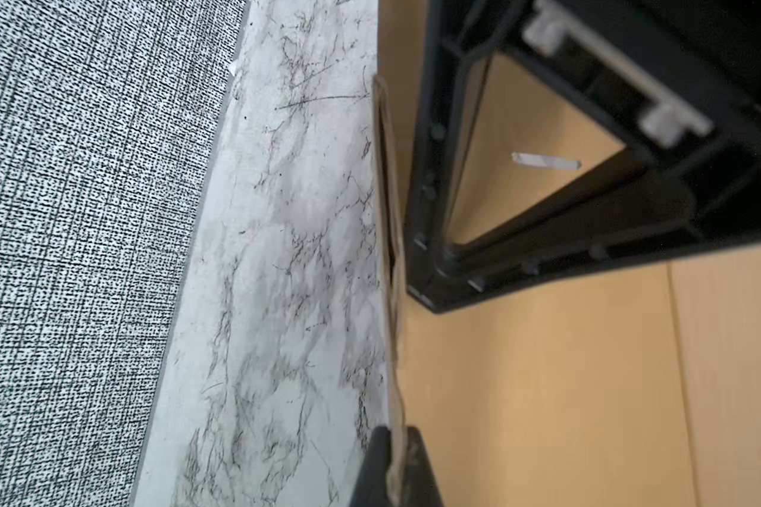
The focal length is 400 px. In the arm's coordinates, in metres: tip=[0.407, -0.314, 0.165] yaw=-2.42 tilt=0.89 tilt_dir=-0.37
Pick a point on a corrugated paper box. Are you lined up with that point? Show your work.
Corrugated paper box: pixel (730, 387)
Going straight down, the gripper lands at: (446, 428)
Error right in the picture ≈ 0.091 m
Error up in the picture ≈ 0.005 m
Picture right, in the arm's axes = (cos(yaw), sin(yaw)) = (cos(-2.42), sin(-2.42)) = (-0.751, -0.661)
Picture up, in the arm's axes = (-sin(yaw), cos(yaw)) = (0.661, -0.751)
Move = error right × picture right + error up × picture up = 0.091 × (-0.751, -0.661) + 0.005 × (0.661, -0.751) = (-0.065, -0.064) m
Goal = tip + move = (0.407, -0.314) + (-0.065, -0.064) = (0.342, -0.378) m
Distance to move = √((-0.065)² + (-0.064)²) = 0.091 m
Lined up (within 0.02 m)? 0.091 ≥ 0.02, so no
